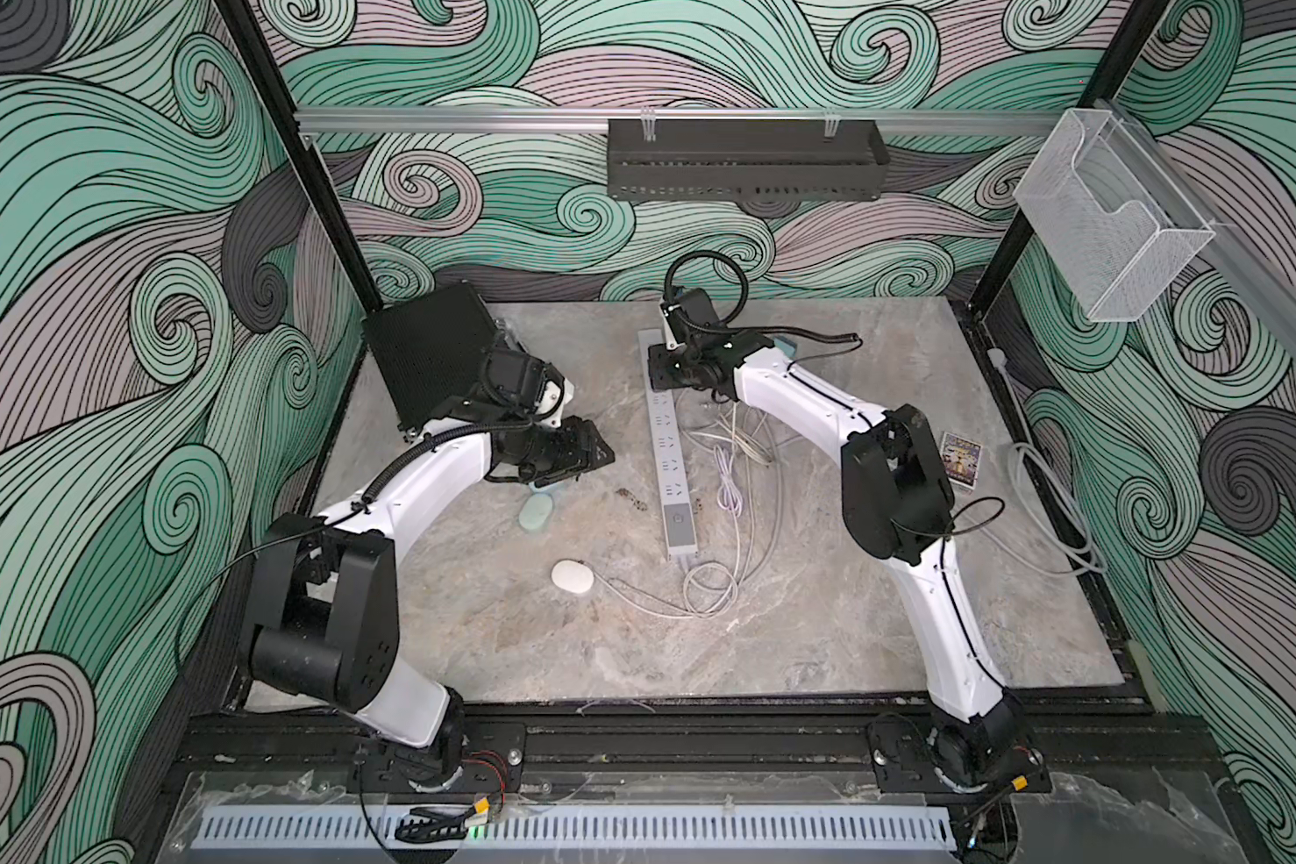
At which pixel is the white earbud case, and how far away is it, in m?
(573, 575), 0.876 m
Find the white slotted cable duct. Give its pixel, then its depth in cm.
(219, 831), 70.7 cm
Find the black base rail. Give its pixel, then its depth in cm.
(1006, 756), 69.0 cm
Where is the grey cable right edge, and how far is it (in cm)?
(1053, 524), 96.1 cm
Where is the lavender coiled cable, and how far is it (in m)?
(729, 494), 0.955 m
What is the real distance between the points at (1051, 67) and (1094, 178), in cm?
17.6
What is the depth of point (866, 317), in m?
1.222
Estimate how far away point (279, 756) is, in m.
0.762
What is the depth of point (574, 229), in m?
1.155
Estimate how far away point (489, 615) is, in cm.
86.2
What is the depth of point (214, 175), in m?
0.831
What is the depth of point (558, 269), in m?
1.239
